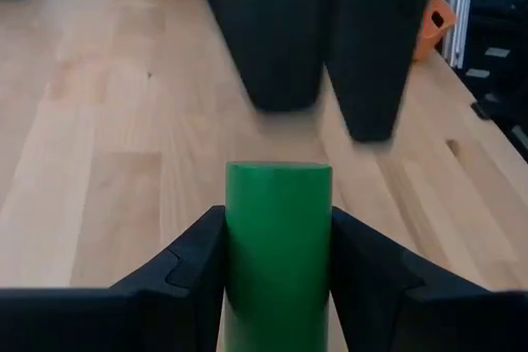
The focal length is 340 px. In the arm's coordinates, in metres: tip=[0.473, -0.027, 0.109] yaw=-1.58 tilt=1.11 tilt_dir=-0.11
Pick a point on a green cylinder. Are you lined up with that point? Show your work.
Green cylinder: pixel (279, 239)
Where the gripper would land if lowered vertically: (274, 226)
Gap right in the picture: about -0.007 m
Gap up in the picture: about -0.018 m
Picture right, in the arm's axes = (cos(yaw), sin(yaw)) = (cos(-1.58), sin(-1.58)) = (-0.009, -1.000)
Picture up, in the arm's axes = (-sin(yaw), cos(yaw)) = (1.000, -0.009)
Move = gap right * picture right + gap up * picture up = -0.007 * (-0.009, -1.000) + (-0.018) * (1.000, -0.009) = (-0.018, 0.007) m
New position = tip + move = (0.473, -0.027) + (-0.018, 0.007) = (0.455, -0.020) m
Length of the move = sqrt((-0.018)^2 + 0.007^2) = 0.019 m
Lined up (within 0.02 m)? 0.019 < 0.02, so yes
